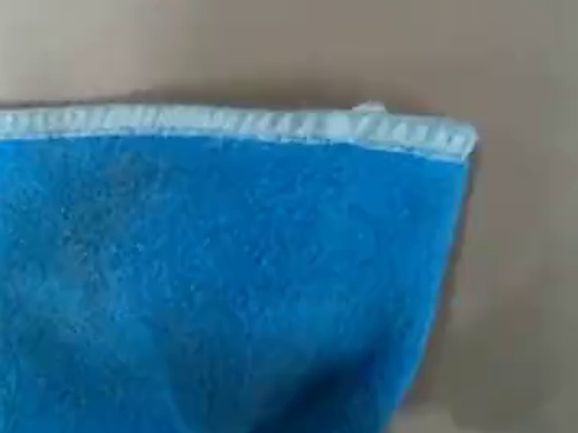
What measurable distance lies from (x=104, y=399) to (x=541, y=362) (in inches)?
3.73

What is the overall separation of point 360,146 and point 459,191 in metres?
0.021

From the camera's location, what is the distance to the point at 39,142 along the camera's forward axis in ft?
0.404

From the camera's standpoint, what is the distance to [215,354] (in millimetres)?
127

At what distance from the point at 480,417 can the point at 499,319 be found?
28mm

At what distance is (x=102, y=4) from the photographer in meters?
0.113

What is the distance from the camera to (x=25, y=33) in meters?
0.116

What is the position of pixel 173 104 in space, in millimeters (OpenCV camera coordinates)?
(-22, -21, 119)

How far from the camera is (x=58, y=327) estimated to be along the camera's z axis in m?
0.128

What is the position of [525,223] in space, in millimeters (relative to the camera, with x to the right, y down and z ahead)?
(46, 2, 125)

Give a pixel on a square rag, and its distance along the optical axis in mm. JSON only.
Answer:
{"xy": [173, 280], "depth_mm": 125}

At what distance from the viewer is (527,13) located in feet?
0.355

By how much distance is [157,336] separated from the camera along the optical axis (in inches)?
5.00

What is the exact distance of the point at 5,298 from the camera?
0.128 meters

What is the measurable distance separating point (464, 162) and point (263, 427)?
66 millimetres
